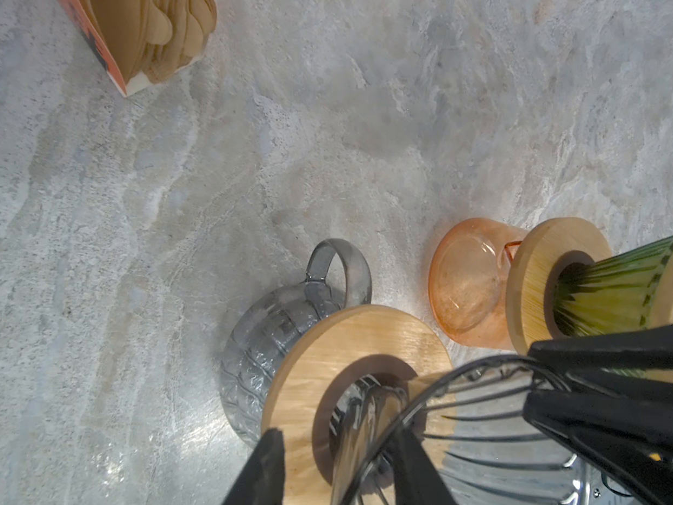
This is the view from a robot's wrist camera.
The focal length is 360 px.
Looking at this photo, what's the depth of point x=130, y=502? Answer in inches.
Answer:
Approximately 9.2 in
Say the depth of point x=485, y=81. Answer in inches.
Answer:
Approximately 12.9 in
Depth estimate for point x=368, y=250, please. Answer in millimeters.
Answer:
Approximately 290 mm
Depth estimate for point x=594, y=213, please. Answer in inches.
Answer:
Approximately 16.1 in
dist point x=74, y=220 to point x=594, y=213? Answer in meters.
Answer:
Approximately 0.485 m
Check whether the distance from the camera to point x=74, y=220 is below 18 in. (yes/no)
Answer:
Yes
